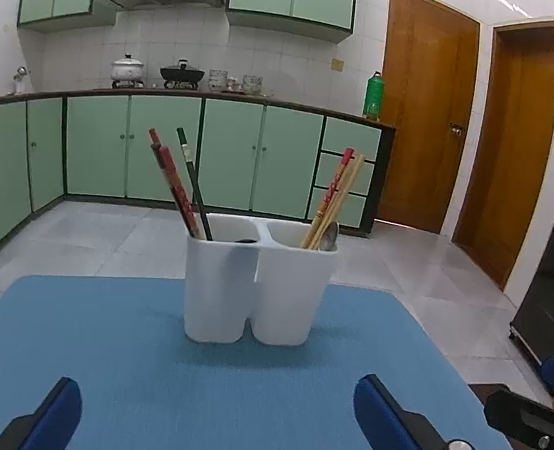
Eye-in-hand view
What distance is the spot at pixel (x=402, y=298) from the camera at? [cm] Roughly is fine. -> 164 centimetres.
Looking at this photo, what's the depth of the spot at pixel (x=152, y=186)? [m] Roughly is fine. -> 2.12 metres.
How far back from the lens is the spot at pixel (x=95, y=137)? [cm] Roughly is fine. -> 197 centimetres.
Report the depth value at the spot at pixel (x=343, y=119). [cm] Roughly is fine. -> 204 centimetres.
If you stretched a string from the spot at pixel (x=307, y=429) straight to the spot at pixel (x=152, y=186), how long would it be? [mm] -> 2084 millimetres.
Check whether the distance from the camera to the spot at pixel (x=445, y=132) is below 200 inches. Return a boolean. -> True
